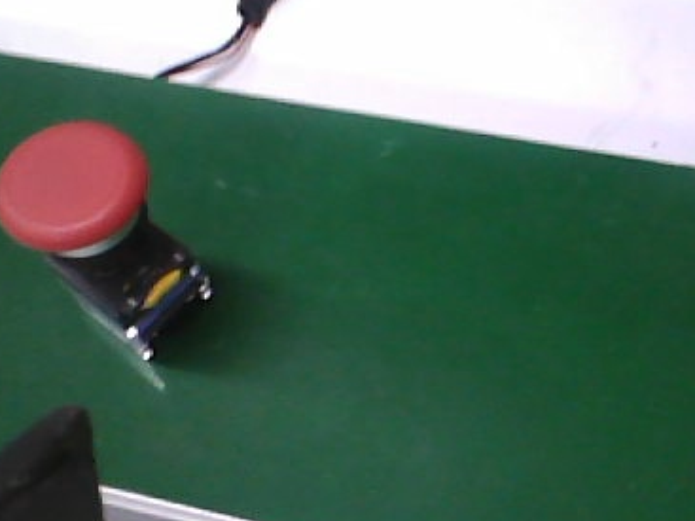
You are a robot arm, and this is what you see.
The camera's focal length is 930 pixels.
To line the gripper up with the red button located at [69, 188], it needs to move 8.0cm left.
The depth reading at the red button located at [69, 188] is 22.2cm.
